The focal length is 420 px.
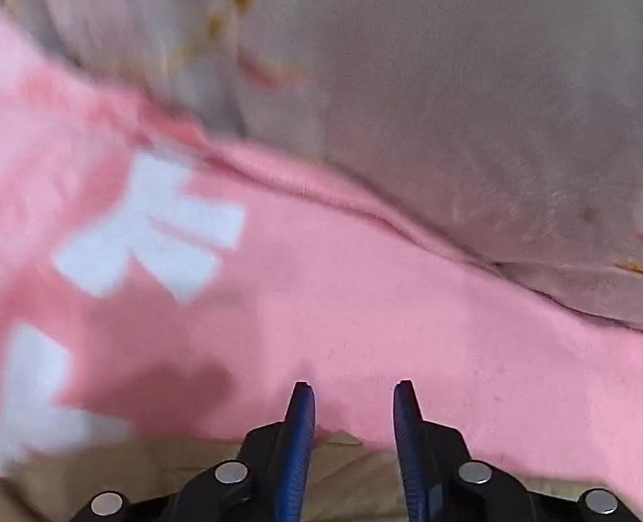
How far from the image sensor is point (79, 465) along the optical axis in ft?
0.53

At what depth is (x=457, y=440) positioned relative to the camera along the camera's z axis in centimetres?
8.5

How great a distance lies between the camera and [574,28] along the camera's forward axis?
0.394 feet

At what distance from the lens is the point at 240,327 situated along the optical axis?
0.723 ft

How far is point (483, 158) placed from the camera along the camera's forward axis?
203 mm

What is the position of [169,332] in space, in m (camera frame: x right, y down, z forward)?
(-0.080, 0.036, 0.207)

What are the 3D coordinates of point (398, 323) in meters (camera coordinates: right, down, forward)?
(0.046, 0.038, 0.250)

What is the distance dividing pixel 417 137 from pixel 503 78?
65mm

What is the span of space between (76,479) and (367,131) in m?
0.24

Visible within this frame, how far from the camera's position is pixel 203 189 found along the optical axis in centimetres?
25.8

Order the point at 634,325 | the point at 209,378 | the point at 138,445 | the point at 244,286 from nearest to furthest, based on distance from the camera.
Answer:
1. the point at 138,445
2. the point at 209,378
3. the point at 244,286
4. the point at 634,325

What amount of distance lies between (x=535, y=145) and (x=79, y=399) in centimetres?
25.6

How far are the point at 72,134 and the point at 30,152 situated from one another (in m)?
0.03

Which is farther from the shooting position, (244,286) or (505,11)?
(244,286)

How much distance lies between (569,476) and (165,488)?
0.799ft

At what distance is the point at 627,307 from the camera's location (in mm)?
262

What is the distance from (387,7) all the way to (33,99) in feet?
0.79

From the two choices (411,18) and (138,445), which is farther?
(138,445)

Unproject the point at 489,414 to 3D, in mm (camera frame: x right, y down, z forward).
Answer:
(101, 93, 227)

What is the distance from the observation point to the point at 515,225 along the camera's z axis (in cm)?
24.0

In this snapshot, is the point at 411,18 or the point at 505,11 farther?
the point at 411,18

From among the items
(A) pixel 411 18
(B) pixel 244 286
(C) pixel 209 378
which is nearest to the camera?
(A) pixel 411 18

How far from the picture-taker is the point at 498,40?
0.468 feet
